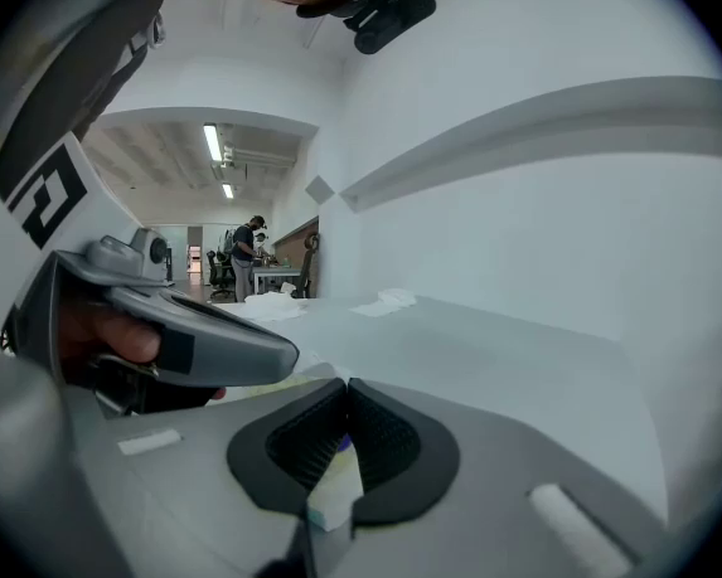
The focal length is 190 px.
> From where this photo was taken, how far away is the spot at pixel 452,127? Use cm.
55.8
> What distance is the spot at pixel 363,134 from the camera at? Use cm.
108.0
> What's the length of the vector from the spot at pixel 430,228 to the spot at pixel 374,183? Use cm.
56.6
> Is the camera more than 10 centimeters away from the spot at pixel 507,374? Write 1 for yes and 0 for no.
1
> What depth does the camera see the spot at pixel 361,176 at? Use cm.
114.3
